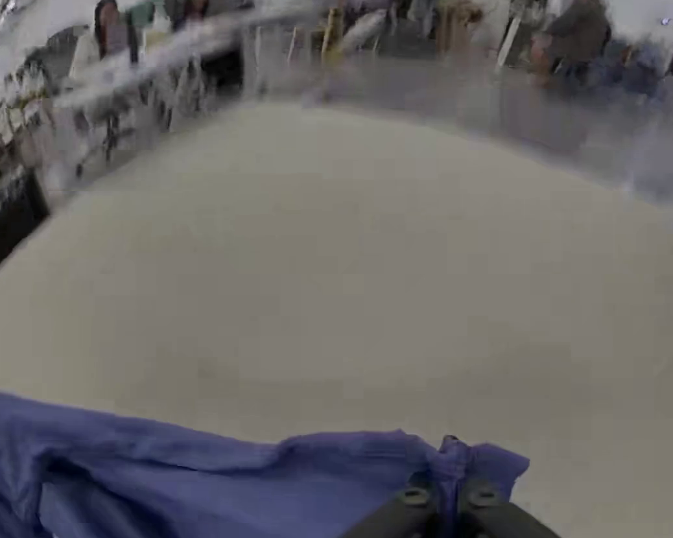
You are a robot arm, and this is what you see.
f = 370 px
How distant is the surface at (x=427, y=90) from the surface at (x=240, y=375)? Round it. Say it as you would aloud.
three hundred twenty-four centimetres
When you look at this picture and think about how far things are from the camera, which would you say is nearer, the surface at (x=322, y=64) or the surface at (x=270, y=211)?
the surface at (x=270, y=211)
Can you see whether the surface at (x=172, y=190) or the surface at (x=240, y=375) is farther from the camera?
the surface at (x=172, y=190)
